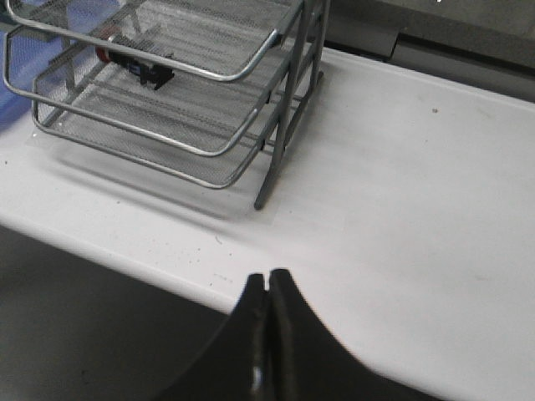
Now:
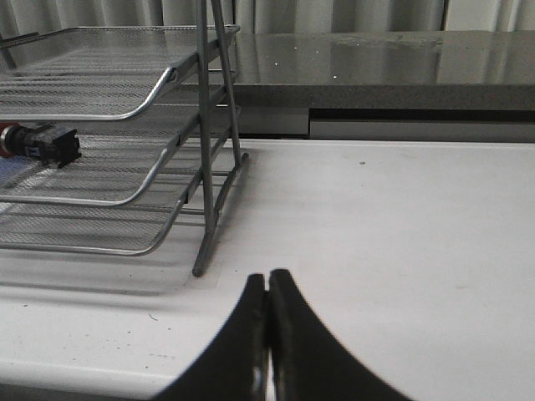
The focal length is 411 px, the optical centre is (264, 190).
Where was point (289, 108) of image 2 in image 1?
[379, 26]
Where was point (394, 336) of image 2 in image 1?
[408, 308]
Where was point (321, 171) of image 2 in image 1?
[391, 112]
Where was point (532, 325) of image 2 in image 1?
[525, 328]
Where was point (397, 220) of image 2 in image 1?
[447, 191]
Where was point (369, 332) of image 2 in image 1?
[389, 299]
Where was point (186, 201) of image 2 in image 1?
[262, 149]
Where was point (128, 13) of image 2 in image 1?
out of view
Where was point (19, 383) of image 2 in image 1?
[115, 269]
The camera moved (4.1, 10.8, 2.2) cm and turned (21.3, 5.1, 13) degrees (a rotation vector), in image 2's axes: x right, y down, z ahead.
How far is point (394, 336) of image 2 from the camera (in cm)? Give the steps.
Same point in image 1: (408, 308)
Lens distortion: small
Without the rotation = (408, 308) rotated by (-21.3, -5.1, -13) degrees = (435, 453)
Parallax in y = 453 − 336 = 117 px
Pixels from centre = 453 − 190 = 263 px
Depth = (focal length × move down − pixels from centre × move ahead) / parallax = (411 × 10.8 − 263 × 2.2) / 117 = (4438.8 − 578.6) / 117 = 3860.2 / 117 = 33.0 cm
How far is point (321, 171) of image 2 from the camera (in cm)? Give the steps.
Same point in image 1: (391, 112)
Lens distortion: small
Without the rotation = (391, 112) rotated by (-21.3, -5.1, -13) degrees = (348, 244)
Parallax in y = 244 − 171 = 73 px
Pixels from centre = 244 − 190 = 54 px
Depth = (focal length × move down − pixels from centre × move ahead) / parallax = (411 × 10.8 − 54 × 2.2) / 73 = (4438.8 − 118.8) / 73 = 4320 / 73 = 59.2 cm
